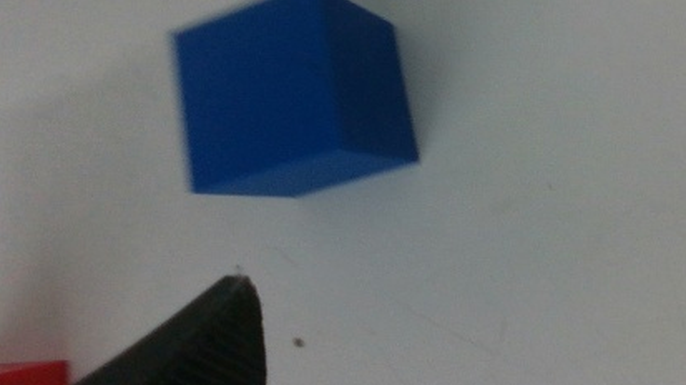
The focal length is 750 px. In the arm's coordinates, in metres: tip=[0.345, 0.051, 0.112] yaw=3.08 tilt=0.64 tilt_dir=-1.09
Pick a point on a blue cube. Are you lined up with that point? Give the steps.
Blue cube: pixel (289, 72)
Spot straight below the gripper: (604, 317)
Error right in the image ≈ -0.073 m
Error up in the image ≈ 0.067 m
Image right, in the arm's axes = (cos(yaw), sin(yaw)) = (cos(3.08), sin(3.08)) = (-0.998, 0.062)
Image up, in the arm's axes = (-sin(yaw), cos(yaw)) = (-0.062, -0.998)
Move = error right * image right + error up * image up = -0.073 * (-0.998, 0.062) + 0.067 * (-0.062, -0.998) = (0.069, -0.071) m
New position = tip + move = (0.345, 0.051) + (0.069, -0.071) = (0.414, -0.020) m
Distance to move = sqrt(0.069^2 + (-0.071)^2) = 0.099 m
Lined up (within 0.02 m)? 0.099 >= 0.02, so no
